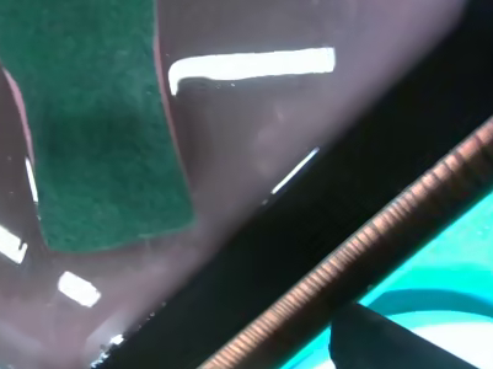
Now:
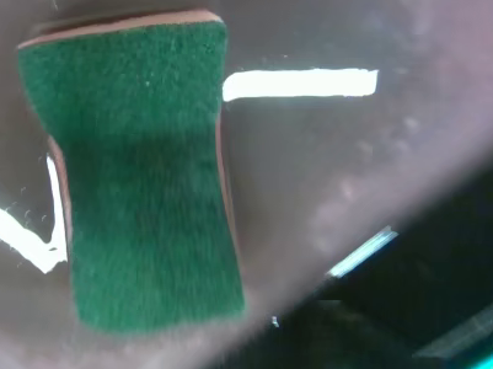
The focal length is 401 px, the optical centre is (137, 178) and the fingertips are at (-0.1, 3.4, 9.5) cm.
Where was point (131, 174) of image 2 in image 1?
[82, 99]
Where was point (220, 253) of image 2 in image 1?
[168, 168]
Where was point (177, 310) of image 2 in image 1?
[135, 222]
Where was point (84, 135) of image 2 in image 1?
[36, 65]
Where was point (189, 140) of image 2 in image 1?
[132, 64]
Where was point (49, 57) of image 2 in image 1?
out of view
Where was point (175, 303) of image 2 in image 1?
[132, 215]
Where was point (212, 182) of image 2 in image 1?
[155, 104]
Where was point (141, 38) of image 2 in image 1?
out of view
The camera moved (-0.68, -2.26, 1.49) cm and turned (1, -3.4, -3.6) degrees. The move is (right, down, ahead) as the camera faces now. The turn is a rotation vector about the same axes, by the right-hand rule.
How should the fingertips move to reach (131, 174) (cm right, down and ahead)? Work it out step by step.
Same point in image 1: (82, 99)
Lens distortion: small
With the camera's turn undone = (82, 99) rotated by (-1, 3.4, 3.6) degrees = (111, 104)
Shift in y = 104 - 174 = -70 px
Pixels from centre = 104 - 178 = -74 px
Depth = (focal length × move down - pixels from centre × move ahead) / shift = (401 × (-2.26) - (-74) × 1.49) / (-70) = (-906.26 - (-110.26)) / (-70) = -796 / (-70) = 11.4 cm
Right of the camera = (x - centre x) × depth / focal length = (131 - 137) × 11.4 / 401 = -0.2 cm
Down from the camera = (y - centre y) × depth / focal length = (174 - 178) × 11.4 / 401 = -0.1 cm
From the fingertips = (right, down, depth) - fingertips = (-0.2, -0.1, 11.4) - (-0.1, 3.4, 9.5) = (-0.1, -3.5, 1.9) cm
If I closed now, would that point be between the fingertips? no
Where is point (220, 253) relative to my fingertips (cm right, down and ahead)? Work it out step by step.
Same point in image 1: (168, 168)
Lens distortion: small
With the camera's turn undone = (168, 168) rotated by (-1, 3.4, 3.6) degrees = (192, 178)
Shift in y = 178 - 253 = -75 px
Pixels from centre = 178 - 178 = 0 px
Depth = (focal length × move down - pixels from centre × move ahead) / shift = (401 × (-2.26) - 0 × 1.49) / (-75) = (-906.26 - 0) / (-75) = -906.26 / (-75) = 12.1 cm
Right of the camera = (x - centre x) × depth / focal length = (220 - 137) × 12.1 / 401 = 2.5 cm
Down from the camera = (y - centre y) × depth / focal length = (253 - 178) × 12.1 / 401 = 2.3 cm
From the fingertips = (right, down, depth) - fingertips = (2.5, 2.3, 12.1) - (-0.1, 3.4, 9.5) = (2.6, -1.1, 2.6) cm
If I closed now, would that point be between the fingertips? no
